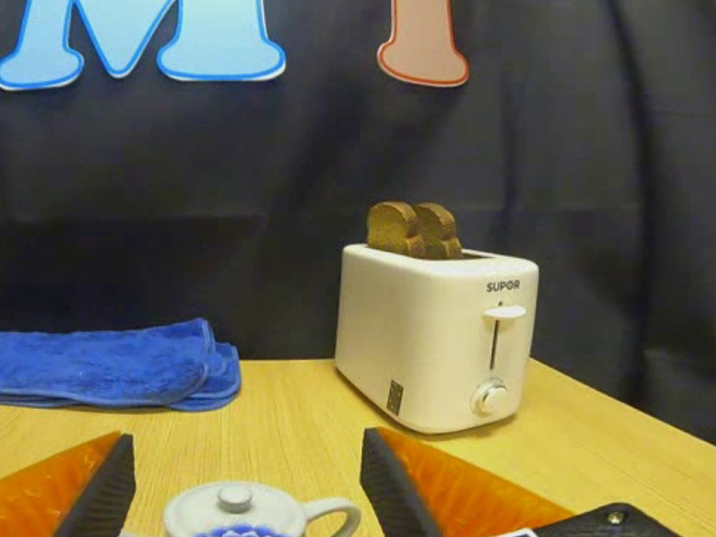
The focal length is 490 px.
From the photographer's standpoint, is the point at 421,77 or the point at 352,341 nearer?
the point at 352,341

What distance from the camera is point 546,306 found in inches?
25.80

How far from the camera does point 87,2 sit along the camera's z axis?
16.11 inches

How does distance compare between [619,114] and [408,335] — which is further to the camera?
[619,114]

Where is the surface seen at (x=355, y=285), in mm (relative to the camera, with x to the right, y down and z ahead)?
(-2, 20, 486)

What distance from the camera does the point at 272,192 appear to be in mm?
528

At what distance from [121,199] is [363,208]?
0.941 feet

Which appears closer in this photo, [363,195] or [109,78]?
[109,78]

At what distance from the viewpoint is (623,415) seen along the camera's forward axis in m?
0.41

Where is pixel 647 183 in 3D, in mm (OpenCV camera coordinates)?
(431, -124, 586)

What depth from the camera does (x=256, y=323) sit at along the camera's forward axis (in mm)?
556

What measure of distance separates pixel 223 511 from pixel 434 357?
23.4cm

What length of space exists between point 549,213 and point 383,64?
1.078 feet

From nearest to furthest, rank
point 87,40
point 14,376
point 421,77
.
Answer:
1. point 14,376
2. point 87,40
3. point 421,77

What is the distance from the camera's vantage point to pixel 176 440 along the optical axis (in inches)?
13.66

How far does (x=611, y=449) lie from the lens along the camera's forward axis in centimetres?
34.6

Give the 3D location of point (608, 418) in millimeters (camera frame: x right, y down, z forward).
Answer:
(263, 171, 410)

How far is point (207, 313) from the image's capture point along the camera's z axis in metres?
0.54

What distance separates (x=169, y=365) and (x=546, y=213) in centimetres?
54.3

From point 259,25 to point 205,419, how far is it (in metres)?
0.50

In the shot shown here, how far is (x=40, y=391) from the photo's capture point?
0.35 meters

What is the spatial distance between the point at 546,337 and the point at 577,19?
55.0cm

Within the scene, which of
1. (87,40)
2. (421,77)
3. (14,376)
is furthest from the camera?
(421,77)
